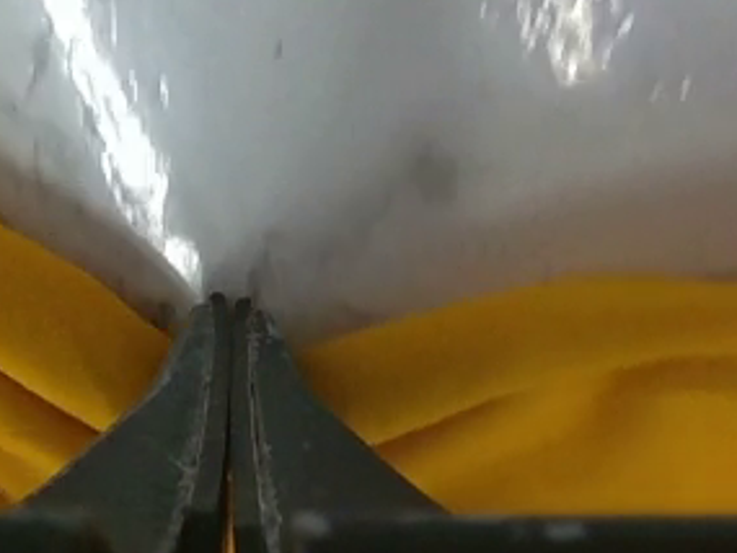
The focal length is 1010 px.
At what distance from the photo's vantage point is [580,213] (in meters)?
0.142

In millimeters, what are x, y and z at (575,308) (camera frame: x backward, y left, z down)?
(-138, -27, 4)

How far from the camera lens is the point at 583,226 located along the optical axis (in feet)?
0.468

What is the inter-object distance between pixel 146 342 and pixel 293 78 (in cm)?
4.3

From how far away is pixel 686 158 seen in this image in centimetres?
13.7

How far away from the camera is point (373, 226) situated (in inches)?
5.62

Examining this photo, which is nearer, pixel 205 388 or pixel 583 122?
pixel 205 388

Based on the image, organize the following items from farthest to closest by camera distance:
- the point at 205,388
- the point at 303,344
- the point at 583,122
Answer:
the point at 303,344, the point at 583,122, the point at 205,388

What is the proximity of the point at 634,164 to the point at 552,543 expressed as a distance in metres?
0.108

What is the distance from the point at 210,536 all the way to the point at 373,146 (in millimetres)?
75

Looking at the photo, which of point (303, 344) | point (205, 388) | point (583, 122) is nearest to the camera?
point (205, 388)

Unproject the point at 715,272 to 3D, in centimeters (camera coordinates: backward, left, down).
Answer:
(-14.7, -4.8, -0.1)

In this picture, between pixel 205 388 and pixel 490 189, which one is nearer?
pixel 205 388

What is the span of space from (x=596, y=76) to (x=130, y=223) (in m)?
0.066

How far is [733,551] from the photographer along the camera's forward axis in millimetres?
36

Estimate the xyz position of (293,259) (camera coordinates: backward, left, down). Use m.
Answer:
(-0.146, 0.011, -0.003)

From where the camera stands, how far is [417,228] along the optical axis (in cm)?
14.3

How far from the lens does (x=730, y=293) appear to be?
138 mm

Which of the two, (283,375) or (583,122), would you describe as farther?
(583,122)

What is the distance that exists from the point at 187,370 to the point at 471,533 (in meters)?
0.082

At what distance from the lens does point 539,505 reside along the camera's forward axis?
0.511ft

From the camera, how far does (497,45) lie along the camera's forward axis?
0.128 metres

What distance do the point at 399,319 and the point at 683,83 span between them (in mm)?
48
